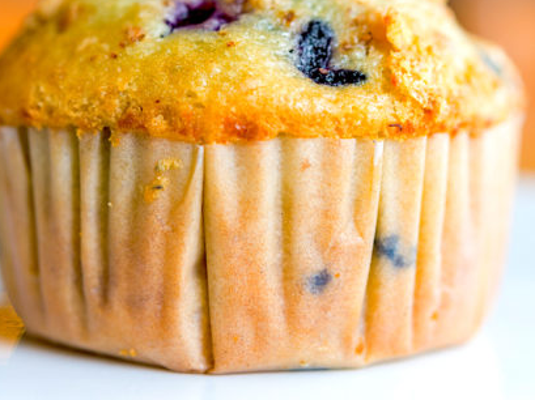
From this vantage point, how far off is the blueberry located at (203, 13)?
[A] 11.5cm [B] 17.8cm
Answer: [B]
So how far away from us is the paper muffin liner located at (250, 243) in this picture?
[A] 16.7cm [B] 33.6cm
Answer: [A]
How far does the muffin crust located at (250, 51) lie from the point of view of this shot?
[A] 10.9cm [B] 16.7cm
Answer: [B]
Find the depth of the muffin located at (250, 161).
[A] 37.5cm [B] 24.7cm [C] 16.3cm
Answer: [C]
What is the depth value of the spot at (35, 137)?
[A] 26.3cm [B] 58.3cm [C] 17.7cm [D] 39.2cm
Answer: [C]
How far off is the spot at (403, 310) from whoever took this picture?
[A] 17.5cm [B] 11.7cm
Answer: [A]
